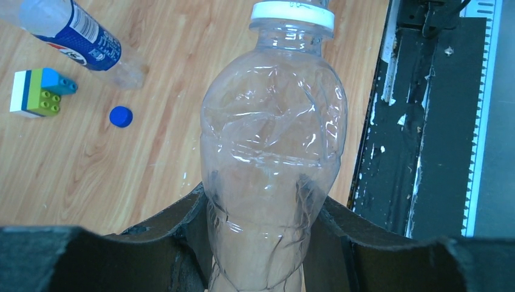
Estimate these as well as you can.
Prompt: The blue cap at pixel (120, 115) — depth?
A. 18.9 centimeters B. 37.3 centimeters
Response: B

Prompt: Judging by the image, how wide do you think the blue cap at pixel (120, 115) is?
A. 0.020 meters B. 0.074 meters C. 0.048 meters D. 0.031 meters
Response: D

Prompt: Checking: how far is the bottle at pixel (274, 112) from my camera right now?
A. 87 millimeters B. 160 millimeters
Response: A

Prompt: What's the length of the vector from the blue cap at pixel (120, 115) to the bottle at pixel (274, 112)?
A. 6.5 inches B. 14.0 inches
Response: B

